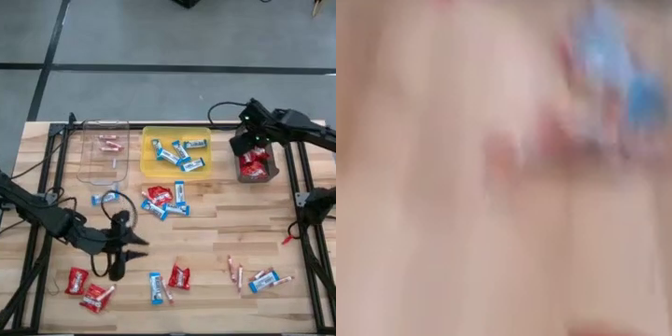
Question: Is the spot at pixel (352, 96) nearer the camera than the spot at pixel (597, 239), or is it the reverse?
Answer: the spot at pixel (597, 239)

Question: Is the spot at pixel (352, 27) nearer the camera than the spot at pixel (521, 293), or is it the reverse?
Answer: the spot at pixel (521, 293)

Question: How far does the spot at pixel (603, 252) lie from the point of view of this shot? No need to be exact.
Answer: 0.35 metres

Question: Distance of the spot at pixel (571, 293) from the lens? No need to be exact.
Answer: 0.33 metres

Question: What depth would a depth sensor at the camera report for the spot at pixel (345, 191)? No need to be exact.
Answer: 0.36 metres

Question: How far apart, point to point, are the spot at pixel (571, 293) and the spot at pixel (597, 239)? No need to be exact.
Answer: 0.04 metres

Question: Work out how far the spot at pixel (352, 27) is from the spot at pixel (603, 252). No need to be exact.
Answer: 0.24 metres

